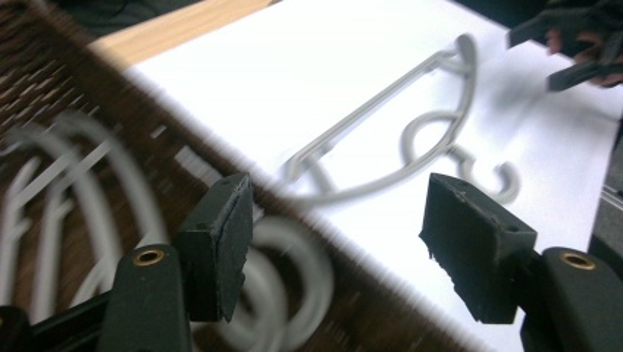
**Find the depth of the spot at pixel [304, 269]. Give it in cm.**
about 16 cm

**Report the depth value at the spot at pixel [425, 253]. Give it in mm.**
about 293 mm

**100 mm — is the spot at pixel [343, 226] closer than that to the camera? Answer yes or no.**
no

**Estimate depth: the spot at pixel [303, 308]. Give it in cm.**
about 16 cm

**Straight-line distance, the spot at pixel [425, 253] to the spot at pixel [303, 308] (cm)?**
about 17 cm

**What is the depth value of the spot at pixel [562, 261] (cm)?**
about 6 cm

